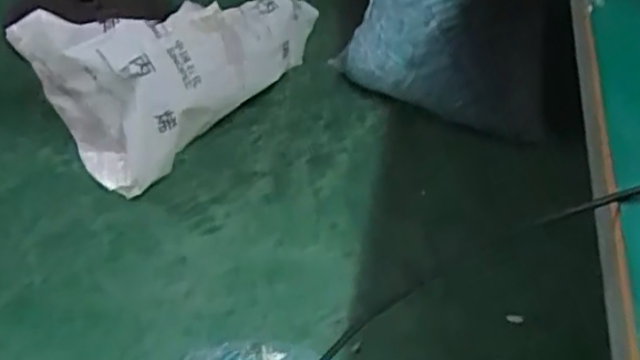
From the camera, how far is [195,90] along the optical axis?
127.3cm

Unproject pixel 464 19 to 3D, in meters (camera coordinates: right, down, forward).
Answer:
(0.291, -0.324, 1.368)

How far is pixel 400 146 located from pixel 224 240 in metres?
0.48

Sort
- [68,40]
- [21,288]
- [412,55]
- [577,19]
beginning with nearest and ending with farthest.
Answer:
[577,19] → [68,40] → [21,288] → [412,55]

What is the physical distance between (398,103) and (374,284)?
47.2 centimetres

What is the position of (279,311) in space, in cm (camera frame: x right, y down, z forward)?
(-7.1, 23.1, 119.9)

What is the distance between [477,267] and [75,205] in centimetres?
78.3

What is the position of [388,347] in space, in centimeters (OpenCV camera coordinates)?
(11.4, 28.0, 115.6)

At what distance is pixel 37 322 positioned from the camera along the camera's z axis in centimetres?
113.7

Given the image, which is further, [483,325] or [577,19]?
[483,325]

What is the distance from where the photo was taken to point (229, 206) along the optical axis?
1.35 metres

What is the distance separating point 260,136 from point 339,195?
0.758 feet

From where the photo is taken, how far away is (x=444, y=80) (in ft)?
4.82

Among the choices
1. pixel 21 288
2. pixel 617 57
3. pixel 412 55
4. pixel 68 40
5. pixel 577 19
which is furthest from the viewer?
pixel 412 55

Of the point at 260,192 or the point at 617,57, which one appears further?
the point at 260,192

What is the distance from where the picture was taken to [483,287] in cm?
120.6

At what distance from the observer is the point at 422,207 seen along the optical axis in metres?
1.50

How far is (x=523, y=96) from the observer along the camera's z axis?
58.26 inches

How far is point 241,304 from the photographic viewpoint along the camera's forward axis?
1213 millimetres

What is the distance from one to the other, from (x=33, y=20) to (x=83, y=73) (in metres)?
0.12

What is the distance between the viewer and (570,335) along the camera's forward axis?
46.70 inches

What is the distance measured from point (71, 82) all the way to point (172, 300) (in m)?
0.44

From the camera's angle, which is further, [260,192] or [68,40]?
[260,192]
